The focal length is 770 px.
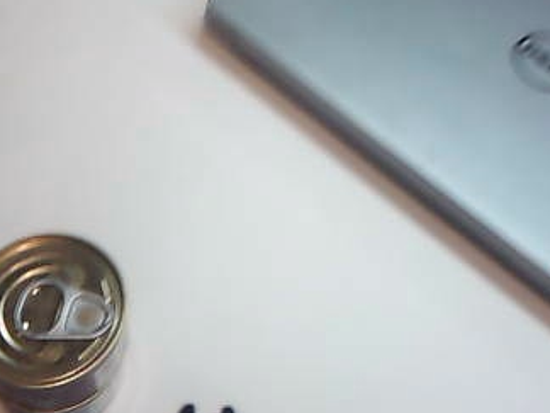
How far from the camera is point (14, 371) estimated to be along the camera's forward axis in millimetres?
261

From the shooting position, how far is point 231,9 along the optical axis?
403 millimetres

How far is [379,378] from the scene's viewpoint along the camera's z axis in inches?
14.00

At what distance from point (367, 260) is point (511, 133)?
0.342 ft

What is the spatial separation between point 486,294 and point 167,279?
0.155 m

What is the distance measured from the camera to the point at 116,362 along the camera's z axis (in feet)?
0.968

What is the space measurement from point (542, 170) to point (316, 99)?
121mm

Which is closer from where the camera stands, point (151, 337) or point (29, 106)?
point (151, 337)

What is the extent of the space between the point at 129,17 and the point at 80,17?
0.085 ft

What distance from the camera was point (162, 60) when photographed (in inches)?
16.02

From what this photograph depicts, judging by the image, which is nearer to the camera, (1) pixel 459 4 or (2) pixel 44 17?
(2) pixel 44 17

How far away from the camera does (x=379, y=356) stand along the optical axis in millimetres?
360

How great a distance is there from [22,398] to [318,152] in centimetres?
19.1

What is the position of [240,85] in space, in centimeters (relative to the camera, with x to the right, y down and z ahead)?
(-1.9, -6.4, 40.9)

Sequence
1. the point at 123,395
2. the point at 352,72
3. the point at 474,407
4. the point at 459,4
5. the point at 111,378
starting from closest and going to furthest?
1. the point at 111,378
2. the point at 123,395
3. the point at 474,407
4. the point at 352,72
5. the point at 459,4

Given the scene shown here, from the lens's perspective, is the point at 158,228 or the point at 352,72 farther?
the point at 352,72

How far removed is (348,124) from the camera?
15.52 inches

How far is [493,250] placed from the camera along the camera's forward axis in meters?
0.389

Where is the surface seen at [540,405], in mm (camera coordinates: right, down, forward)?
(122, 91, 364)

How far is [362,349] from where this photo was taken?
0.360m

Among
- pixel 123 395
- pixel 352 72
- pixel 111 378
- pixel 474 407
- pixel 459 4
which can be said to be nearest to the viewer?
pixel 111 378

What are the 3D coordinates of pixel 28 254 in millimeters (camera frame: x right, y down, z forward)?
(-87, 16, 276)

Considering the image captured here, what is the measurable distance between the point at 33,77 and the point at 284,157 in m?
0.134
